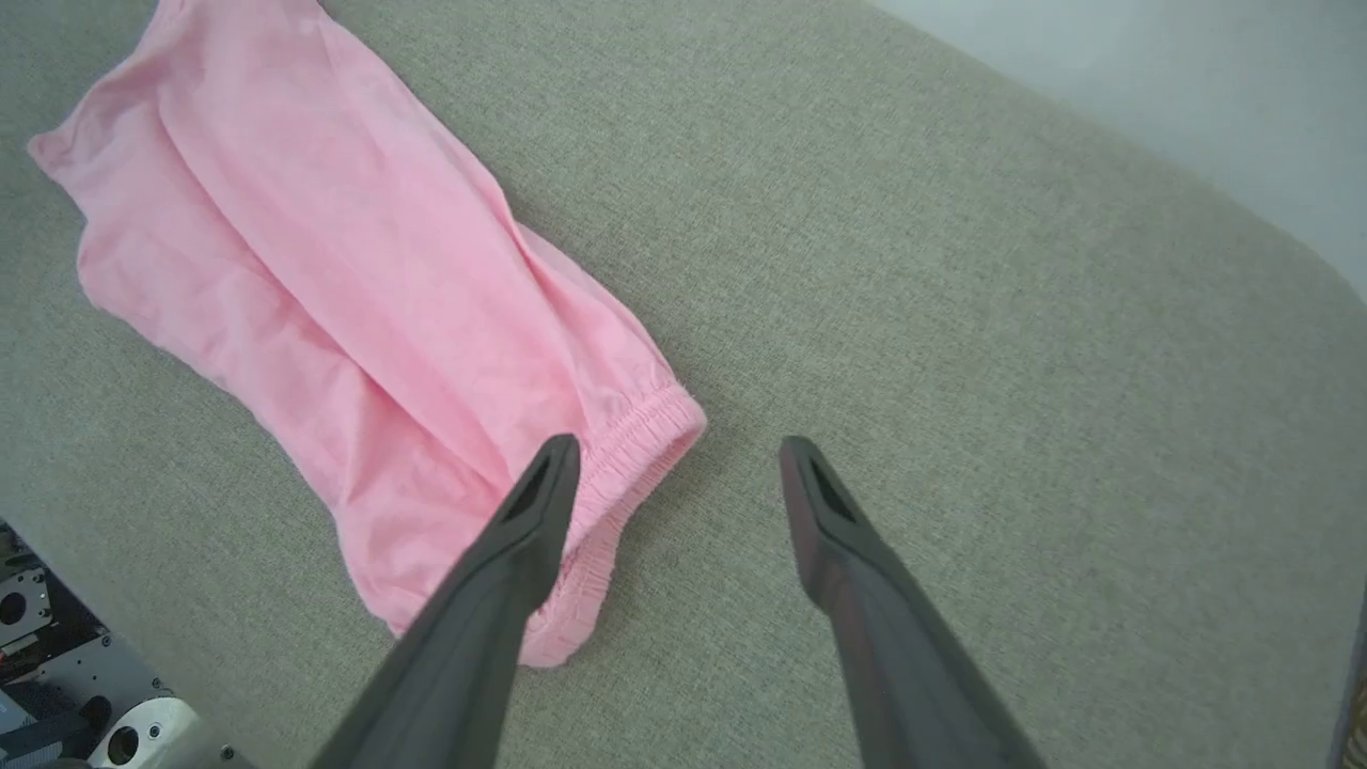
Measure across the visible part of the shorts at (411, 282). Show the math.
Physical size ≈ 13.3 cm
Edge pixels: (265, 427), (502, 193)
Size in the image = √((502 − 265)² + (427 − 193)²) = 333 px
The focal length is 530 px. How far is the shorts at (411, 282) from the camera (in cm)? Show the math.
Distance from the camera = focal length × physical size ÷ size in the image = 530 × 13.3 ÷ 333 = 21.2 cm
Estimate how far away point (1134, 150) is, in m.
0.290
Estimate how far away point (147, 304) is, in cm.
21.2
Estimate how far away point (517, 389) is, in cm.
19.6
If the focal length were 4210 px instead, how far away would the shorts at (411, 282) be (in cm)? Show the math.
Distance from the camera = focal length × physical size ÷ size in the image = 4210 × 13.3 ÷ 333 = 168.1 cm
